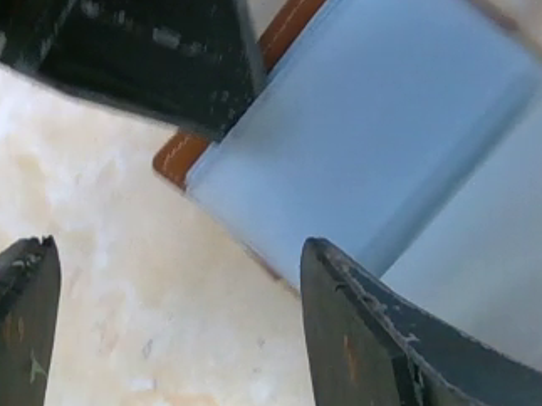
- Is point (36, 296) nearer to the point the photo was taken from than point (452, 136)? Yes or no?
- yes
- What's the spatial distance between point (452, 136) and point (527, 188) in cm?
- 2.7 cm
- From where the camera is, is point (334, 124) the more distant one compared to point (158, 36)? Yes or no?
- yes
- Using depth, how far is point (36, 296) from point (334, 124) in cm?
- 11.4 cm
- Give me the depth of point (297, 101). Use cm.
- 21.4 cm
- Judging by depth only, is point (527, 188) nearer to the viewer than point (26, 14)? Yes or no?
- no
